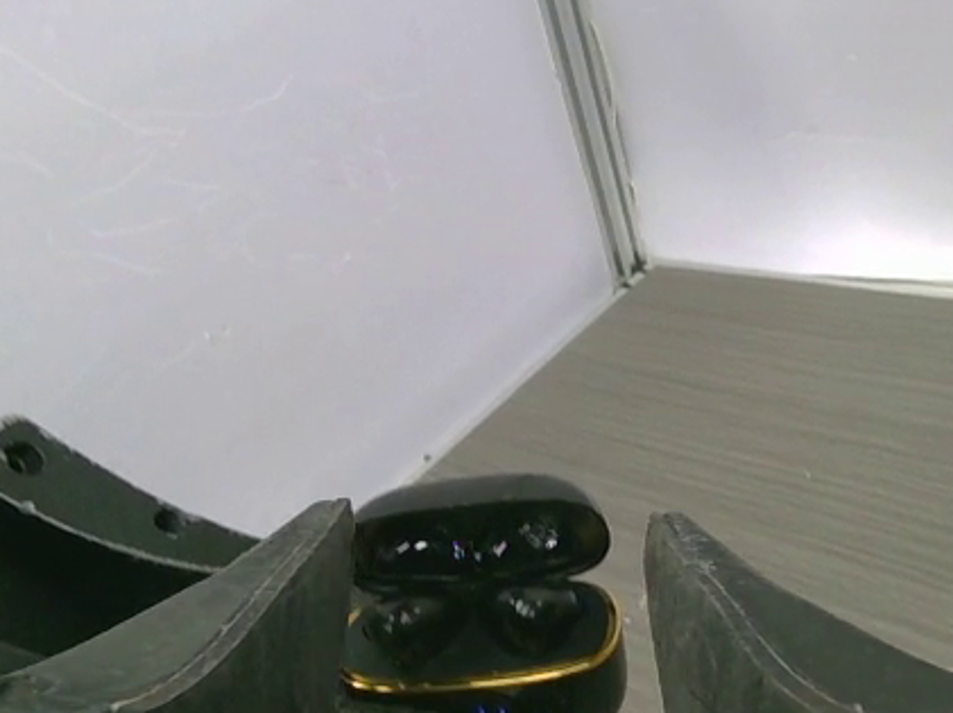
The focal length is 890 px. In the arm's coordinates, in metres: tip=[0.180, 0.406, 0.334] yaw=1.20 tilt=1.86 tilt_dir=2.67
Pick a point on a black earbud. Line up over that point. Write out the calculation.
Black earbud: pixel (530, 619)
Going straight down, the gripper lands at: (523, 606)
Gap right in the image ≈ 0.001 m
Gap up in the image ≈ -0.002 m
Image right, in the arm's axes = (cos(yaw), sin(yaw)) = (cos(1.20), sin(1.20)) = (0.362, 0.932)
Image up, in the arm's axes = (-sin(yaw), cos(yaw)) = (-0.932, 0.362)
Move = gap right × image right + gap up × image up = 0.001 × (0.362, 0.932) + (-0.002) × (-0.932, 0.362) = (0.002, 0.000) m
Goal = tip + move = (0.180, 0.406) + (0.002, 0.000) = (0.182, 0.406) m
Distance to move = √(0.002² + 0.000²) = 0.002 m
Lined up to begin with (within 0.02 m)? 0.002 < 0.02, so yes
